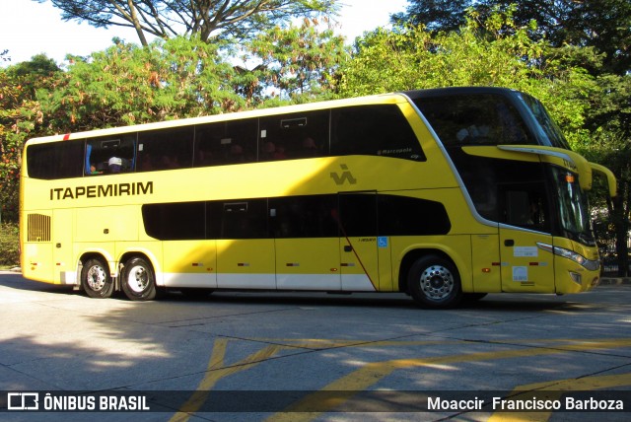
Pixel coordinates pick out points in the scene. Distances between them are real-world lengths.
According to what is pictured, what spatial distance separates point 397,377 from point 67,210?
12252 millimetres

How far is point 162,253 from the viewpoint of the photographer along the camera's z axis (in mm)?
14805

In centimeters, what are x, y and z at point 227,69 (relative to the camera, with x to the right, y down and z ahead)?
(-358, -574, 2538)

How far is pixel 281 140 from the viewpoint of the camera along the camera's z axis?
13281mm

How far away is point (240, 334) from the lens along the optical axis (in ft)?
30.1

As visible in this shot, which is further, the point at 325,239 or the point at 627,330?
the point at 325,239

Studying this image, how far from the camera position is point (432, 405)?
17.4 ft

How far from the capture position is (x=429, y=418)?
16.4 feet

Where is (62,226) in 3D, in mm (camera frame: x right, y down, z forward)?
(-6509, 393, 16109)

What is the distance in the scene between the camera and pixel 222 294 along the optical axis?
17594 millimetres

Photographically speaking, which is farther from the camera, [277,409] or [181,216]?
[181,216]

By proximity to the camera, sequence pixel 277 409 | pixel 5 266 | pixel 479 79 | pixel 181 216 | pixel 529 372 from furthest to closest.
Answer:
pixel 5 266 > pixel 479 79 > pixel 181 216 > pixel 529 372 > pixel 277 409

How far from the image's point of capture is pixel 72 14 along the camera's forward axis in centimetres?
3027

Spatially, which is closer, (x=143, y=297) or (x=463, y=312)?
(x=463, y=312)

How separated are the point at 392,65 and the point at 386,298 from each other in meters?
8.98

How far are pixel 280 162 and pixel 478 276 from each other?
4.72 metres

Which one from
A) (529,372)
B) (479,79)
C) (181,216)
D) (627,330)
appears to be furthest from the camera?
(479,79)

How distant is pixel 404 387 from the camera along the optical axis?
5.86 meters

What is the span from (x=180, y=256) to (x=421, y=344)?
804 centimetres

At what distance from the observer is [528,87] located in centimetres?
1856

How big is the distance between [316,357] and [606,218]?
664 inches

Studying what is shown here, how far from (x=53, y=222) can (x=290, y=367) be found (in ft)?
37.8

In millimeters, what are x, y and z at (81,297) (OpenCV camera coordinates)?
(-5936, 2187, 15867)
